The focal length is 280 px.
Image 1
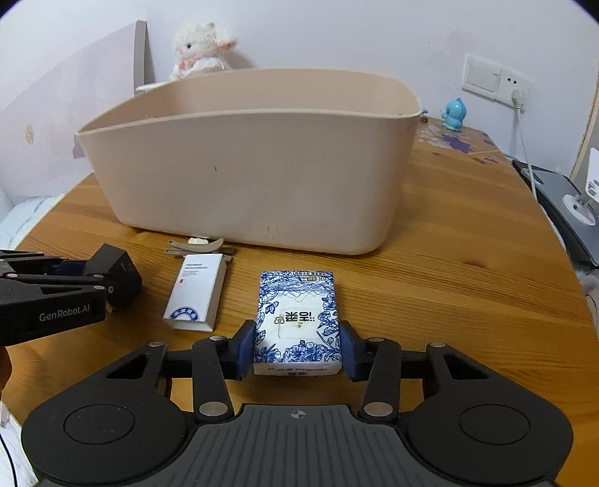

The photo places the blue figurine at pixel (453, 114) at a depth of 17.4 inches.
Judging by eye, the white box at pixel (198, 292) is 7.2 inches from the camera.
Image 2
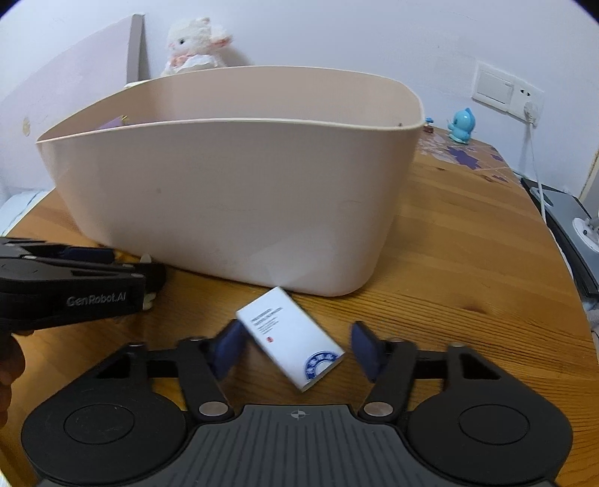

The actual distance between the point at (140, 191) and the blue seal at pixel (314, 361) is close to 5.2 inches.
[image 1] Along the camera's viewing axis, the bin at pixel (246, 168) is 6.4 inches out.
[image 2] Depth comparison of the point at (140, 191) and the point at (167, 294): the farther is the point at (167, 294).
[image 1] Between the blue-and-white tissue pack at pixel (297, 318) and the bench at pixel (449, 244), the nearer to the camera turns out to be the blue-and-white tissue pack.
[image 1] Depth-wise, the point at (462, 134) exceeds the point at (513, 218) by 7.5 inches.
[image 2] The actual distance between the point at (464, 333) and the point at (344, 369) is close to 3.6 inches.
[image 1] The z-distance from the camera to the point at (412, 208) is 10.7 inches.
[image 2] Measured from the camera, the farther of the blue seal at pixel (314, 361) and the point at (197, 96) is the point at (197, 96).
